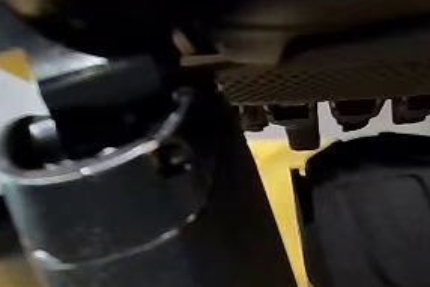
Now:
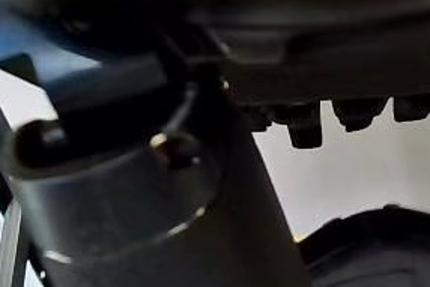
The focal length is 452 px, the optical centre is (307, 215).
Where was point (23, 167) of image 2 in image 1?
on the gripper
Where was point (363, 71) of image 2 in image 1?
on the gripper
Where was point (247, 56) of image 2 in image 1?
on the gripper
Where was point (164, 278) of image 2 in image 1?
on the gripper
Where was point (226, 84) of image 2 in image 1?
on the gripper
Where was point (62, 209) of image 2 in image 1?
on the gripper
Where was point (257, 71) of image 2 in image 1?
on the gripper
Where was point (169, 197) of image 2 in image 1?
on the gripper
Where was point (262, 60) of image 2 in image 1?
on the gripper
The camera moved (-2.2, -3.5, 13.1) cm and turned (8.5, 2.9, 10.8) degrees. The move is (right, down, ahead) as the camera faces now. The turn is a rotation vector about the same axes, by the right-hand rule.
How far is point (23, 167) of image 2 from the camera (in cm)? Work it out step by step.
Same point in image 1: it moves with the camera, so can't triangulate
Estimated depth ≈ 5.8 cm
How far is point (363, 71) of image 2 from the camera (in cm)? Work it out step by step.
Same point in image 1: it moves with the camera, so can't triangulate
Estimated depth ≈ 7.0 cm
